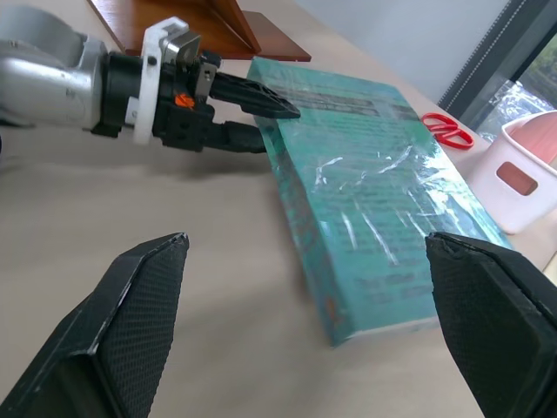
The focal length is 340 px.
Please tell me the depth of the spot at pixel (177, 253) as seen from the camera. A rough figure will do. 9 cm
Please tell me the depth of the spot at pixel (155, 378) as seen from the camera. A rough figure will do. 8 cm
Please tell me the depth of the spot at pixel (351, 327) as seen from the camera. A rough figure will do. 19 cm
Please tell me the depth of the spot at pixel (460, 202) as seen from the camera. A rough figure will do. 26 cm
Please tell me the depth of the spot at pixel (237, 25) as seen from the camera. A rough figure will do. 52 cm
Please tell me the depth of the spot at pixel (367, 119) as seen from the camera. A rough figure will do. 33 cm
